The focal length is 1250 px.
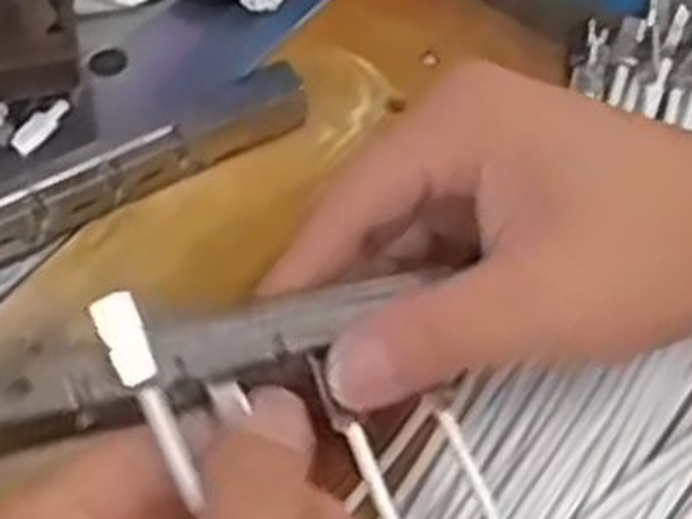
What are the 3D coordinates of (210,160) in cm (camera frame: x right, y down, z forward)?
(-4.3, -3.2, 39.2)

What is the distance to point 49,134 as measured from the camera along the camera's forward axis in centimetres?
40.1

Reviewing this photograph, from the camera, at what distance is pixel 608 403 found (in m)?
0.329

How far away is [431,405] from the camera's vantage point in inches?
12.01

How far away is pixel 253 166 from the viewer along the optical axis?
0.391 m

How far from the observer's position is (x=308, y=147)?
39.8 centimetres

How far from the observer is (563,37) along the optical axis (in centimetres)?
42.7

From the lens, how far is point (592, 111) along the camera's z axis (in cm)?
30.9

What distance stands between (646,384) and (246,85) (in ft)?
0.490

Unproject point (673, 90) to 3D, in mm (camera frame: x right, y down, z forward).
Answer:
(106, -55, 402)

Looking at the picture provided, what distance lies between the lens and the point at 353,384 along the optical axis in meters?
0.292

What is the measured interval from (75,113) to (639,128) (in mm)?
195

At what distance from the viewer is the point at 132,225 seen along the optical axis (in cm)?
37.5

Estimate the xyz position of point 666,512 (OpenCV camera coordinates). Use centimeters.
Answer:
(8.3, 6.5, 33.1)
